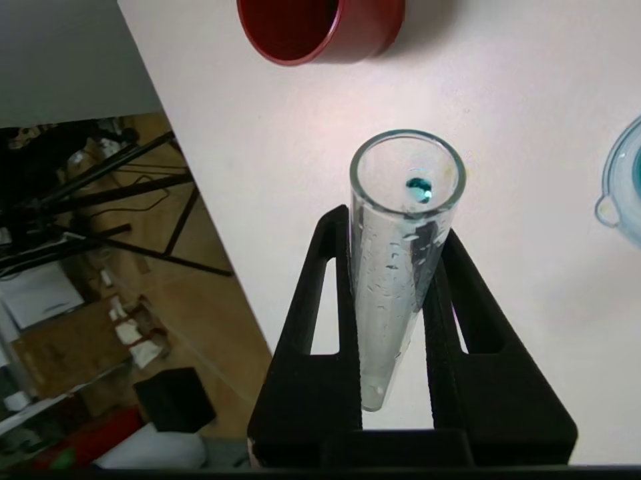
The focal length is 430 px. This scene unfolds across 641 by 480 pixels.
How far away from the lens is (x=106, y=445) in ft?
7.585

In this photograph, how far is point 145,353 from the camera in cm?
224.6

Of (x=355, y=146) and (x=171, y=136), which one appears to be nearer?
(x=355, y=146)

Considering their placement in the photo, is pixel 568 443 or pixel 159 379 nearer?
pixel 568 443

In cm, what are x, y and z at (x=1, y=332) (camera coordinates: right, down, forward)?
(-158.6, 46.1, 223.8)

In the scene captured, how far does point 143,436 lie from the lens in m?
2.251

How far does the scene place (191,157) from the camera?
0.486 metres

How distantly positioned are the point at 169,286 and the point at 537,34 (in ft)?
6.792

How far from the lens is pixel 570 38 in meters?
0.248

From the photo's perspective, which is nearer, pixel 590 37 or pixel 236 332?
pixel 590 37

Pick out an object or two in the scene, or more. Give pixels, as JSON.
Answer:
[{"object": "beaker", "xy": [619, 221]}]

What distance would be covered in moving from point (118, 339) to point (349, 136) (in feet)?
7.558

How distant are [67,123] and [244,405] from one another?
142.3 cm

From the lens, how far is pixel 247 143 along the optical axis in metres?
0.432

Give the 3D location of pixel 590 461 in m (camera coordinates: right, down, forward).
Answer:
(0.208, 0.171, 0.318)

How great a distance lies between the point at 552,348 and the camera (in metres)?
0.310

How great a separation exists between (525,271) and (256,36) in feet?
0.810

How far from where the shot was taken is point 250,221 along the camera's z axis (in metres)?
0.463
